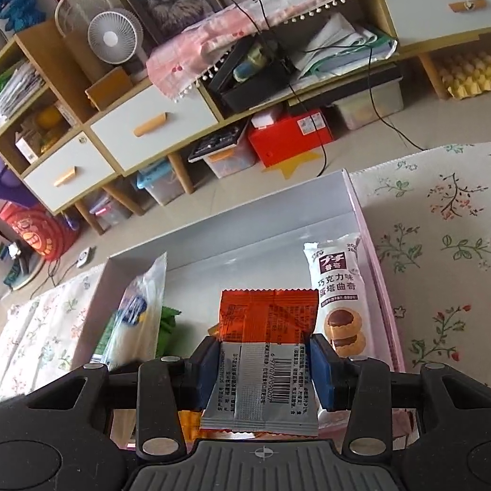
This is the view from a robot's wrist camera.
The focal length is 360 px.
**Looking at the orange packet at (281, 316), how wide is it? Answer in millimetres. Number only.**
20

**Measure how far the orange packet at (281, 316) and the cookie packet at (263, 389) are from each other. Answer in millimetres. Number only.**
27

**What distance is the orange packet at (281, 316) from the camera at? Answer in millimetres. Number only.**
127

**Compute the depth of the cookie packet at (263, 389) in camera coordinates. Answer in millimetres. Number only.**
114

**Need to know how long the orange packet at (281, 316) is before moving on. Answer in millimetres. Number only.**
35

